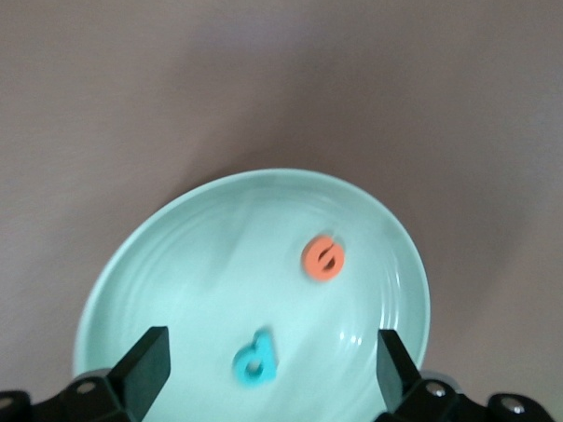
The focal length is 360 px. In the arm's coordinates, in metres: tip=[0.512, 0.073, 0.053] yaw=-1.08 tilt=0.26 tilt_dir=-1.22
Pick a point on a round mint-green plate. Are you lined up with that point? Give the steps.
Round mint-green plate: at (210, 270)
Spot straight below the gripper: (258, 293)
Error right in the picture: about -0.027 m
Error up in the picture: about 0.017 m
Picture right, in the arm's axes = (cos(yaw), sin(yaw)) = (cos(-1.08), sin(-1.08)) = (0.471, -0.882)
Picture up, in the arm's axes = (-sin(yaw), cos(yaw)) = (0.882, 0.471)
Move = error right * picture right + error up * picture up = -0.027 * (0.471, -0.882) + 0.017 * (0.882, 0.471) = (0.002, 0.032) m
New position = tip + move = (0.512, 0.073) + (0.002, 0.032) = (0.514, 0.105) m
Distance to move = sqrt(0.002^2 + 0.032^2) = 0.032 m
Lined up (within 0.02 m)? 0.032 >= 0.02, so no
